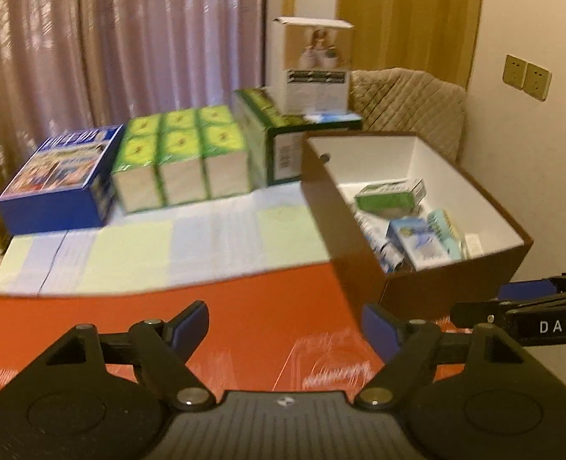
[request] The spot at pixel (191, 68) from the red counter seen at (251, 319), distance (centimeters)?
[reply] 136.2 cm
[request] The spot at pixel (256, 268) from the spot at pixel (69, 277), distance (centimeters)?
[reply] 30.1 cm
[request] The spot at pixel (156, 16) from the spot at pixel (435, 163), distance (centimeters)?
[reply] 135.8 cm
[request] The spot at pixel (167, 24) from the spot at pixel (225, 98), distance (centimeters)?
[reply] 49.6 cm
